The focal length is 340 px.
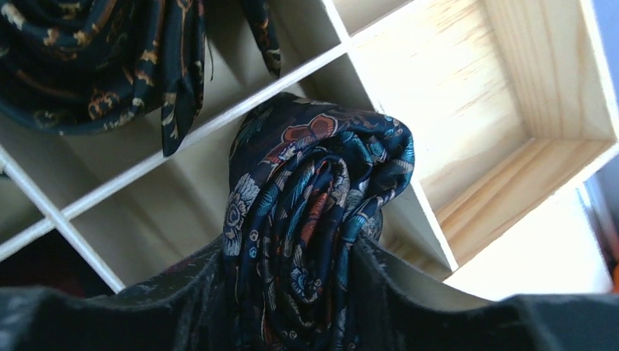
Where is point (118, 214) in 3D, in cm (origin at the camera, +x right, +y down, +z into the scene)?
(-8.5, 1.7, 14.7)

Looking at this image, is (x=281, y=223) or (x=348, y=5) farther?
(x=348, y=5)

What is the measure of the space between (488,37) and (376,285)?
0.563 feet

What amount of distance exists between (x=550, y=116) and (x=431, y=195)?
0.083 m

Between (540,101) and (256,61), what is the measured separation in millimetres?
164

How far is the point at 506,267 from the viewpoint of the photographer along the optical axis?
0.228 metres

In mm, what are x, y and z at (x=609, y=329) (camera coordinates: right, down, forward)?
(28, 15, 32)

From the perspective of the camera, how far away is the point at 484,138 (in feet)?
0.670

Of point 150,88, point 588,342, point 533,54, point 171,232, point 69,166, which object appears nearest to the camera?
point 588,342

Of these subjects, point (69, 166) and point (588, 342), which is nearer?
point (588, 342)

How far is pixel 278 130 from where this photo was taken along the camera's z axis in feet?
0.389

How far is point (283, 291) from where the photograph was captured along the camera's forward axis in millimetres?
110

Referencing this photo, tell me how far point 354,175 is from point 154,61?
75mm

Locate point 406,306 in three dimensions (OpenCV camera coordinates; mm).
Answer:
(18, 24, 63)

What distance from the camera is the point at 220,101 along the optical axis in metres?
0.156

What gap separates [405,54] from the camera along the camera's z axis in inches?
7.01

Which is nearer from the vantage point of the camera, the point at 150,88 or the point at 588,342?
the point at 588,342

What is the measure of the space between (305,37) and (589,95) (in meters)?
0.150

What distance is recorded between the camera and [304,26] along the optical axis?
0.479 feet

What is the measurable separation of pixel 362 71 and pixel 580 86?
12.6cm

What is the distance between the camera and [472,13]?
0.185 meters

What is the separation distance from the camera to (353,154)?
0.119 meters

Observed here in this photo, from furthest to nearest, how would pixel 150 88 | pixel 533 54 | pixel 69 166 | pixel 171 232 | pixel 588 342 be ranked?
pixel 533 54 > pixel 171 232 > pixel 69 166 > pixel 150 88 > pixel 588 342
